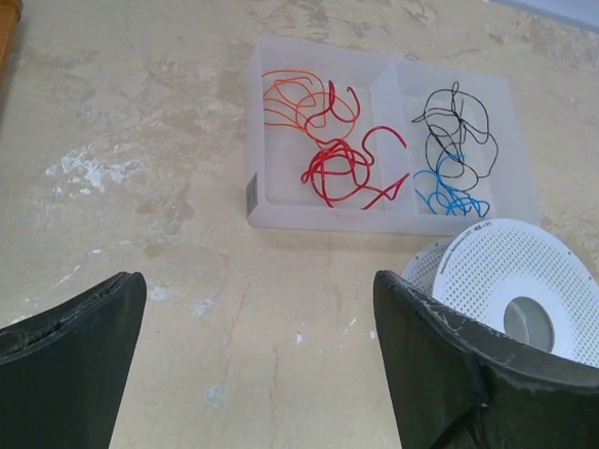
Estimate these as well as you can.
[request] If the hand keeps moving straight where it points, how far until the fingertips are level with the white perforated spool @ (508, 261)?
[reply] Estimated 5.8 in.
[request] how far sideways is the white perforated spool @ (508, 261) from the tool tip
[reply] It comes to 8.4 in to the right.
